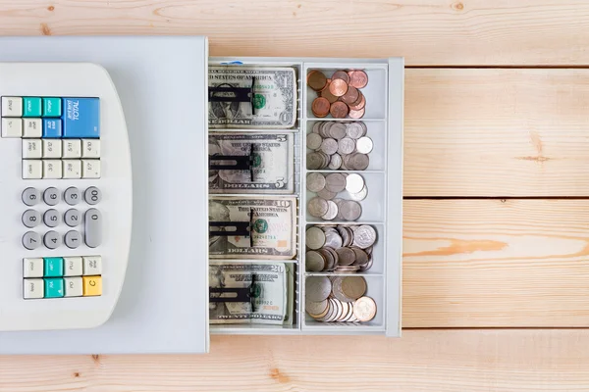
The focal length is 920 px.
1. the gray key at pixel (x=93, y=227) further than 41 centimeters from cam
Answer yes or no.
yes
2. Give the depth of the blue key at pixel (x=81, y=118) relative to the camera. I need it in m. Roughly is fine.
0.86 meters
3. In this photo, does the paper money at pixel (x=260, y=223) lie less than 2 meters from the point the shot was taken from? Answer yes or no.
yes
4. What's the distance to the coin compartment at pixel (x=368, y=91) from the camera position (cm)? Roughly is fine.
98 centimeters
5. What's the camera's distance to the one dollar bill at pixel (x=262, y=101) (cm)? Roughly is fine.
96 centimeters
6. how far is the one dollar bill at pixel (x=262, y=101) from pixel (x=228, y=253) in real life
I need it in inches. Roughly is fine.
6 inches
